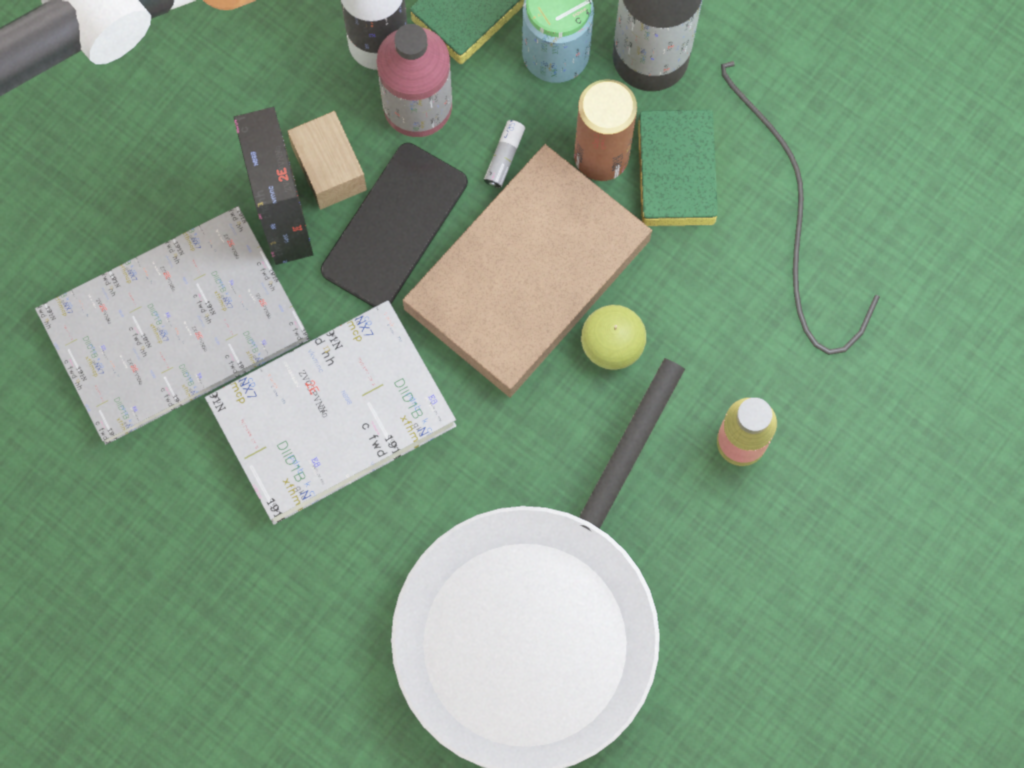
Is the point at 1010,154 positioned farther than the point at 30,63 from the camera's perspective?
Yes

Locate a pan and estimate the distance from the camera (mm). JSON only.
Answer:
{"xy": [533, 625], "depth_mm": 1933}

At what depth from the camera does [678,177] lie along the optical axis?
2018 millimetres

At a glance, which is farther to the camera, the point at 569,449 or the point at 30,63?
the point at 569,449

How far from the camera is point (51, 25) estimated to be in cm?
162.6

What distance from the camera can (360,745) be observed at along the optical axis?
1.909 m

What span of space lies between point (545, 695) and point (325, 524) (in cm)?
25.9

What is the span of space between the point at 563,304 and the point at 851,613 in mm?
392

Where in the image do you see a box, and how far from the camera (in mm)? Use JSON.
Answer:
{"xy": [527, 270], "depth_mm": 1988}

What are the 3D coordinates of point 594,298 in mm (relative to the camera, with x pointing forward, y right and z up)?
(1996, 78, 81)

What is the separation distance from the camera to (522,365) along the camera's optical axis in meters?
1.964

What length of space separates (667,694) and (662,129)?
0.540 m

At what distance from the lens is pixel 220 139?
205.5cm

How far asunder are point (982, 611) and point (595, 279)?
472mm

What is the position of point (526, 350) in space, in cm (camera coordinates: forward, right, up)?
(196.8, 1.4, 3.1)

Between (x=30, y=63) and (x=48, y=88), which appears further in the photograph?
(x=48, y=88)

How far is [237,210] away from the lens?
2.021m

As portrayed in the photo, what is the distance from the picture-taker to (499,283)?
198.4 centimetres

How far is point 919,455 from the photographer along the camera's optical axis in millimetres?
1978
